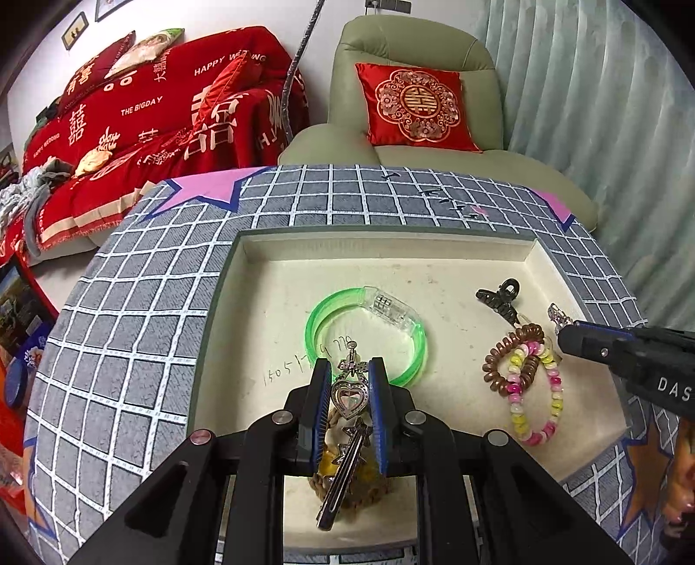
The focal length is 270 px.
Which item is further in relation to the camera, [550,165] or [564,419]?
[550,165]

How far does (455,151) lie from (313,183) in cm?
68.1

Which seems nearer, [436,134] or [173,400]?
[173,400]

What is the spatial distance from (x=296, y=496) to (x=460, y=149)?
99.4 centimetres

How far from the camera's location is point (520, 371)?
142 mm

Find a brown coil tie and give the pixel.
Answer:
(500,352)

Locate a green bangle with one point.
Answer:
[314, 324]

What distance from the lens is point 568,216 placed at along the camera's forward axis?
34.8cm

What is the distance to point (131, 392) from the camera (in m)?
0.14

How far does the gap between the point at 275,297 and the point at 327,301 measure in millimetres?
46

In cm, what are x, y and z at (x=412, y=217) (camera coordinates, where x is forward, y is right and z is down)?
(28.1, 6.9, -8.8)

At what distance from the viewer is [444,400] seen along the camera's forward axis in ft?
0.49

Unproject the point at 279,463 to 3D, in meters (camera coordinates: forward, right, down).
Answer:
(0.062, -0.020, 0.046)

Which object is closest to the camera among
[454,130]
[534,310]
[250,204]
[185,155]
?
[534,310]

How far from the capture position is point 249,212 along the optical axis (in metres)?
0.28

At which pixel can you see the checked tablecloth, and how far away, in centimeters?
[130, 326], 17.2 centimeters

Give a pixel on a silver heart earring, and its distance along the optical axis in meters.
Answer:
(348, 398), 0.122 meters

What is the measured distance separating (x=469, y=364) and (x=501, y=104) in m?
1.30

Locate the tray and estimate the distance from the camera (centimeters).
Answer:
(391, 237), 21.6 centimeters

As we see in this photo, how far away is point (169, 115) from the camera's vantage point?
0.88 m

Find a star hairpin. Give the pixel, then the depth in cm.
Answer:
(348, 470), 11.0 cm

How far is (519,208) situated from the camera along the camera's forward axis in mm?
335

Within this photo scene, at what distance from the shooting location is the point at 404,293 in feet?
0.67
